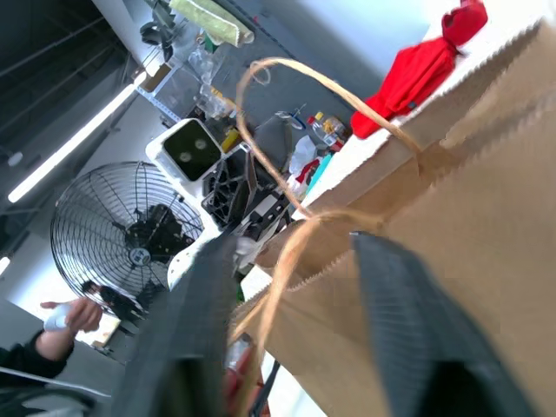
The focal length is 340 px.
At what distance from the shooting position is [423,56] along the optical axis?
2.182 ft

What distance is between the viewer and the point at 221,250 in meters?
0.083

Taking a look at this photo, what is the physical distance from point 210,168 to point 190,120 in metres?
0.041

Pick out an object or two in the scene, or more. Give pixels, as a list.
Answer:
- paper bag [469, 217]

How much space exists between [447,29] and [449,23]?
0.014 m

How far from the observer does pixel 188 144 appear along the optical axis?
261 millimetres

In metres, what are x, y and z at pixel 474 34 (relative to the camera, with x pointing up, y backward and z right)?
(0.300, -0.586, 0.347)

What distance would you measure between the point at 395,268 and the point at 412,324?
0.58 inches

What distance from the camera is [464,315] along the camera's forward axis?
67 millimetres

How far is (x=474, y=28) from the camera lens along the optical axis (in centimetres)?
58.0

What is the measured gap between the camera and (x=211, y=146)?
0.266m

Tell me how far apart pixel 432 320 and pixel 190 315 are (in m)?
0.046

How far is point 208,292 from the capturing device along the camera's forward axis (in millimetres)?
71

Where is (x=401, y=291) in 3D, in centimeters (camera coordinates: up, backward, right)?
(-1.8, -7.3, 2.7)

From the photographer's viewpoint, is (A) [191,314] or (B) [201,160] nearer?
(A) [191,314]

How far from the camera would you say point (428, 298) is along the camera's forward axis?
0.226 ft
